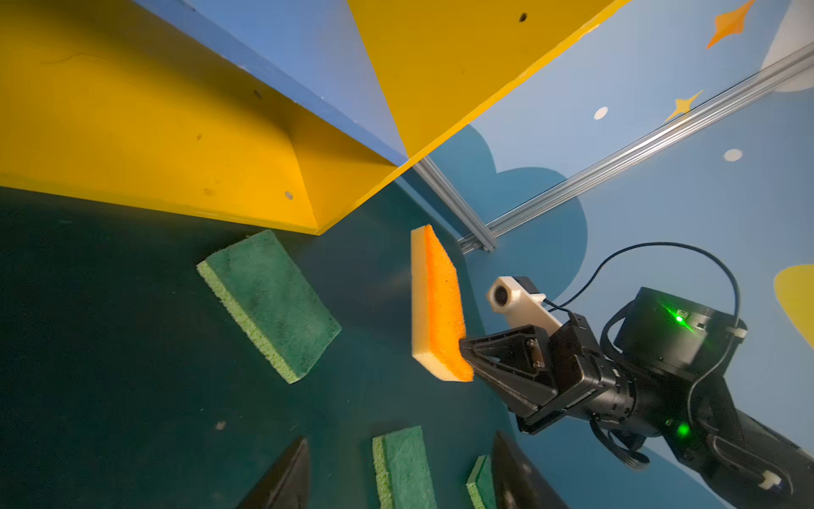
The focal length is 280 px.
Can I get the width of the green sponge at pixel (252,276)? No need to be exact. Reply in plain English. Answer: 7 cm wide.
